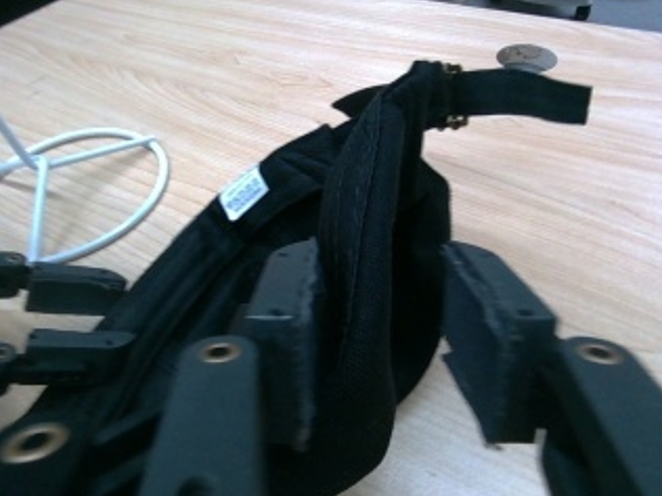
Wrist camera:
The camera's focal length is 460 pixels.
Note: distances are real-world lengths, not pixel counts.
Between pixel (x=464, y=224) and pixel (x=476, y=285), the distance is 19.1 centimeters.
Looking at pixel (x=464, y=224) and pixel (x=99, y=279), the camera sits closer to pixel (x=99, y=279).
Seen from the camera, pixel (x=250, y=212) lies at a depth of 23.4 centimeters.
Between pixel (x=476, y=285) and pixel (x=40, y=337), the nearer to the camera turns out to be pixel (x=476, y=285).
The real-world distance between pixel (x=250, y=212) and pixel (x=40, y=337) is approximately 10.5 centimeters.
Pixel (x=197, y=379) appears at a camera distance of 6.3 centimeters.
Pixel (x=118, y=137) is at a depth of 35.9 centimeters.
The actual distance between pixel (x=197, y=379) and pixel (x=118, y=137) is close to 34.7 centimeters.
